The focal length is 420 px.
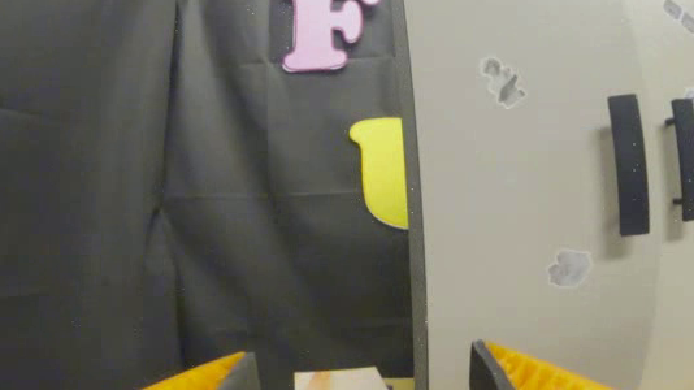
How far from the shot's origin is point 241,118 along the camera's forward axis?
41.86 inches

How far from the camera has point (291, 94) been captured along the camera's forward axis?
1051 millimetres

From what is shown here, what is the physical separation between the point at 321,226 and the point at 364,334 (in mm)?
359

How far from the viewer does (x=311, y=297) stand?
1.077 metres

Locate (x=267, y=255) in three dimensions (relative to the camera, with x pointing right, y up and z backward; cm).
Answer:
(-20.9, -18.4, -107.3)

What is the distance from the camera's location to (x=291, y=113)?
3.462 feet

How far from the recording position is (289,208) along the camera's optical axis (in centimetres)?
106.2

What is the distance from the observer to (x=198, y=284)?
1087 mm

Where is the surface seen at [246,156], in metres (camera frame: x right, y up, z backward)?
(-0.266, 0.110, -1.066)

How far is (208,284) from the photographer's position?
1086mm

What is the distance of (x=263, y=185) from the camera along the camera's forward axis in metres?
1.066

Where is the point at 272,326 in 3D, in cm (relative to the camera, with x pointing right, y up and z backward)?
(-20.4, -41.8, -108.7)

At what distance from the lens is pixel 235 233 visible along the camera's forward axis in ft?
3.522
